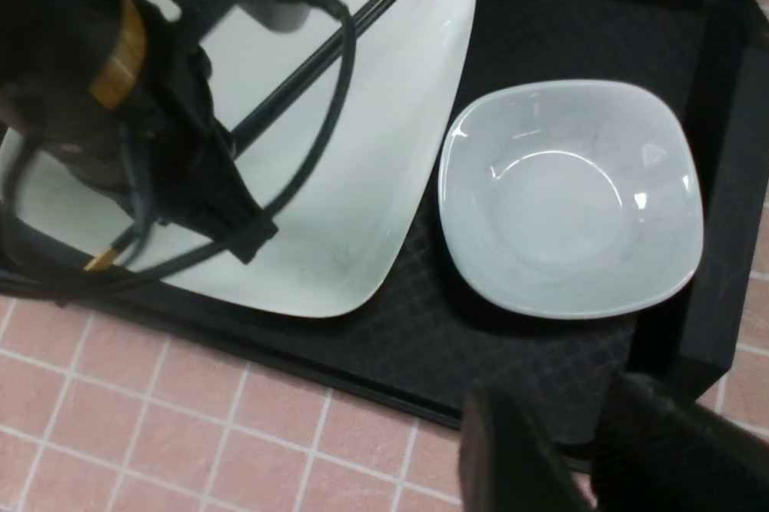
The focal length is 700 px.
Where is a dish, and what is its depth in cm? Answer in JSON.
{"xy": [569, 197], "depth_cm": 39.2}
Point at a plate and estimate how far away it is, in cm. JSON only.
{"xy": [350, 212], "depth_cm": 39.9}
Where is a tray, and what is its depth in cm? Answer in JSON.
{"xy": [511, 28], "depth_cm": 42.3}
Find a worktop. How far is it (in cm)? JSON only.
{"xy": [104, 420], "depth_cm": 40.1}
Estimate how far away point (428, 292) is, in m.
0.39
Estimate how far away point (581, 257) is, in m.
0.39
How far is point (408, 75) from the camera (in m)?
0.41
